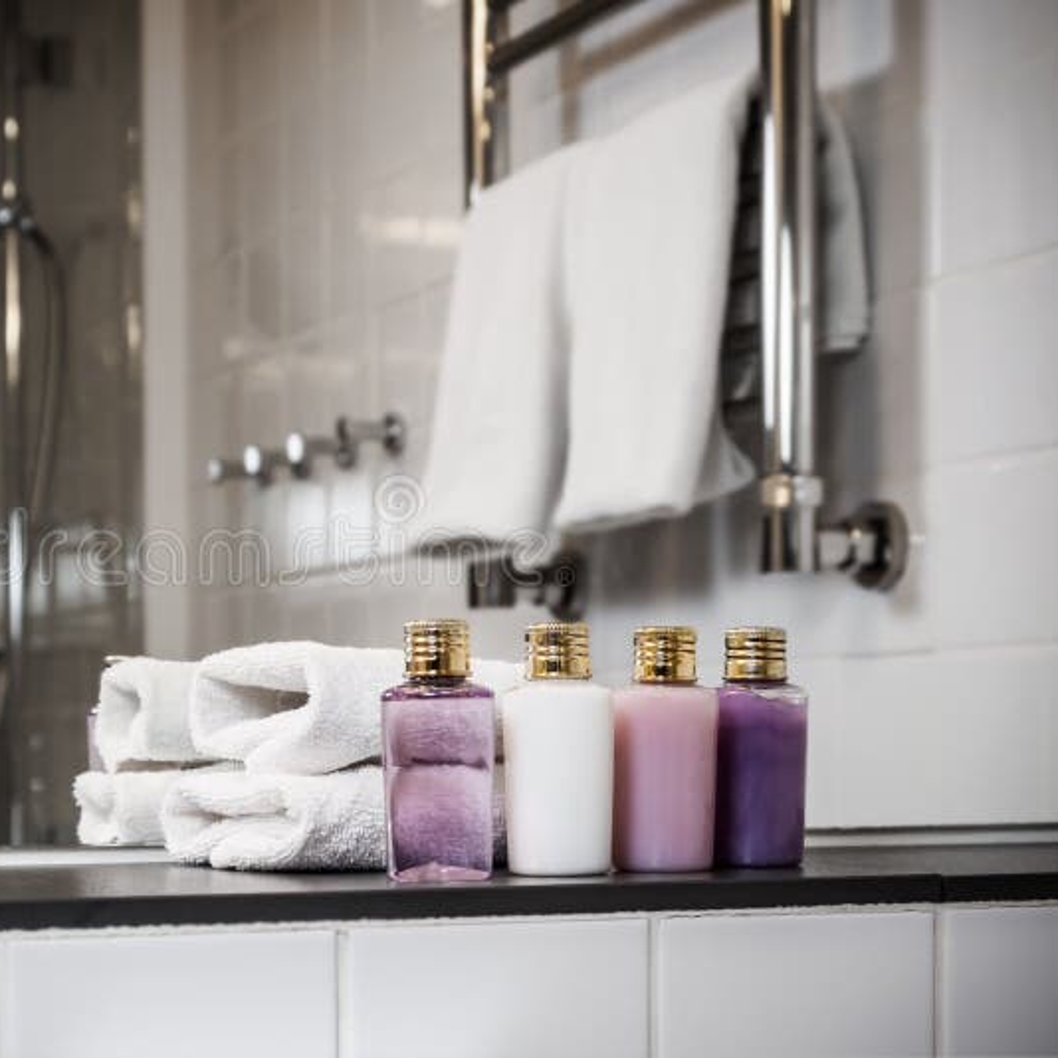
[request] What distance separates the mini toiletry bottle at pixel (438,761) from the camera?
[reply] 93.8cm.
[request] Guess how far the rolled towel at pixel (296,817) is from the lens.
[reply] 95.2cm.
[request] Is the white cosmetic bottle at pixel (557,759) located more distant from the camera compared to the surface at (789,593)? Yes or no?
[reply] No.
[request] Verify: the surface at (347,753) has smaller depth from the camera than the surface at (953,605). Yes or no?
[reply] Yes.
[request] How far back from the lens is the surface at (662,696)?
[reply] 97.2cm.
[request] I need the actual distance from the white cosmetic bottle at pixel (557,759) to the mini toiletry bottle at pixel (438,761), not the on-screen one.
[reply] 4.1cm.
